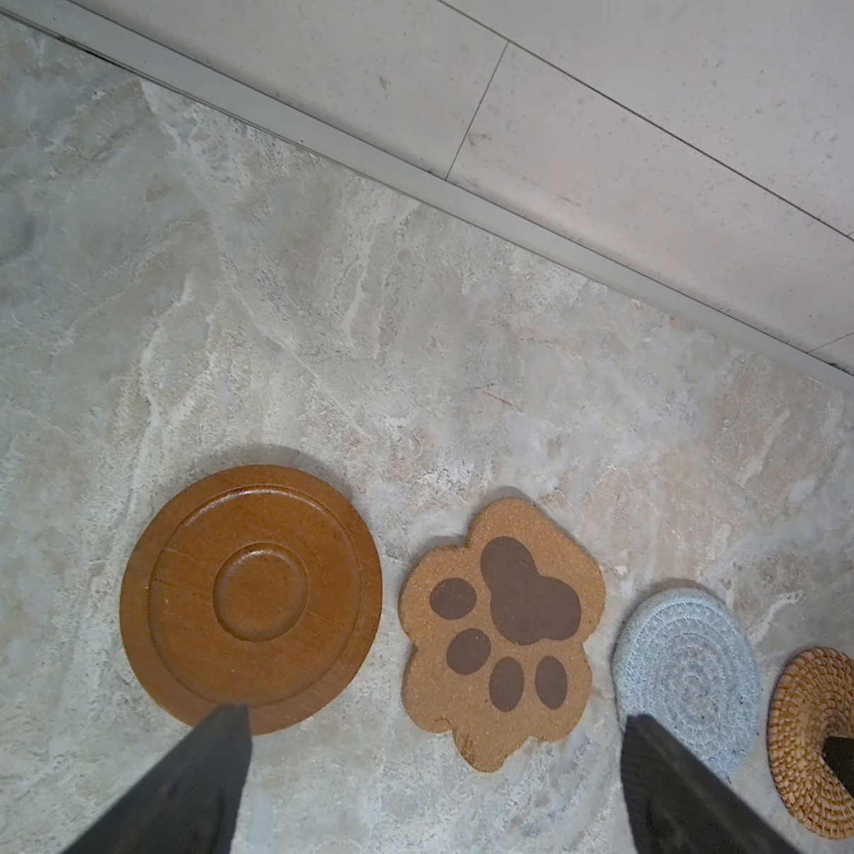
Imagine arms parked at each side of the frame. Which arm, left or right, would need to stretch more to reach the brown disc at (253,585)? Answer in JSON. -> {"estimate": "right"}
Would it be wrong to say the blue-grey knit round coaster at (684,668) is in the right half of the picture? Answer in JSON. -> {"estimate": "no"}
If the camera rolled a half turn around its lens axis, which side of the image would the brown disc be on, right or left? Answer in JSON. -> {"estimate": "right"}
